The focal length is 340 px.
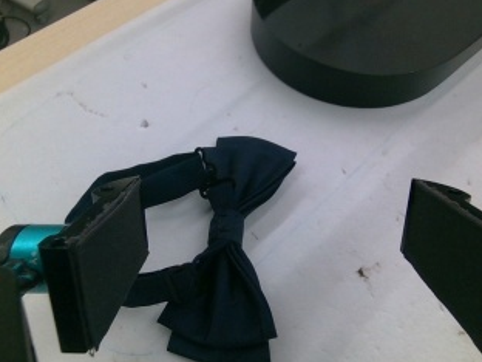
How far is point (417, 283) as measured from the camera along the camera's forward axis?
166mm

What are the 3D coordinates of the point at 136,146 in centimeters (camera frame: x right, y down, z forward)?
(-6.5, -2.2, 20.9)

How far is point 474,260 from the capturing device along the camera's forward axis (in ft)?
0.242

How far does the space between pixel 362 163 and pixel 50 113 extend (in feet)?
0.670

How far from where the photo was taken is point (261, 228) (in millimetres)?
182

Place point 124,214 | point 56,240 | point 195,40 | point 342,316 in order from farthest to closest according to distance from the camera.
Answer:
point 195,40, point 342,316, point 124,214, point 56,240

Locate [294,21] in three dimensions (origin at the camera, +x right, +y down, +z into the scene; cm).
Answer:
(4.1, -12.4, 25.9)

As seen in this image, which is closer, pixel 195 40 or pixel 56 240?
pixel 56 240

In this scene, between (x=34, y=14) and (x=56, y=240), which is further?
(x=34, y=14)

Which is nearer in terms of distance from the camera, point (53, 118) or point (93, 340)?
point (93, 340)

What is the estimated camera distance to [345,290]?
166 mm

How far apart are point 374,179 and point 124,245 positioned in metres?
0.152

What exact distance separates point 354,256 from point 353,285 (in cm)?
1.5

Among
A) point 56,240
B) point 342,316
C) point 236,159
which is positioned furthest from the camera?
point 236,159

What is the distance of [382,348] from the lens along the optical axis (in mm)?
154

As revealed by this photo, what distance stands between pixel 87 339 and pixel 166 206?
123 millimetres

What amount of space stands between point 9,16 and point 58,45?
1277 millimetres

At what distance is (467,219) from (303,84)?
0.157 metres

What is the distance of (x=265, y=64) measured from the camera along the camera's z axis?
235 millimetres

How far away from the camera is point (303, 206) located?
187 millimetres

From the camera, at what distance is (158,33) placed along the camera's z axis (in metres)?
0.257

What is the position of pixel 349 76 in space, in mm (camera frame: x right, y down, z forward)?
(63, -61, 195)

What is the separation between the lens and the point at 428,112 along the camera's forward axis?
0.215m
